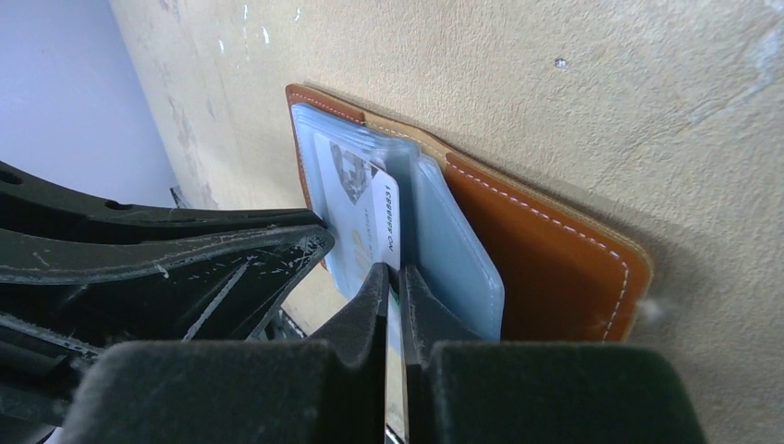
If a fog effect that thickens with distance were added to this image, which of the white credit card at pixel [361, 217] or the leather at pixel [575, 270] would stay more clearly visible? Format: JSON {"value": "the leather"}
After img = np.flipud(img), which side of the white credit card at pixel [361, 217] is the leather at pixel [575, 270] on, left or right? Format: JSON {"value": "right"}
Consider two statements: the leather at pixel [575, 270] is to the right of the white credit card at pixel [361, 217], and the leather at pixel [575, 270] is to the left of the white credit card at pixel [361, 217]. Which statement fails, the second claim or the first claim? Format: JSON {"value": "the second claim"}
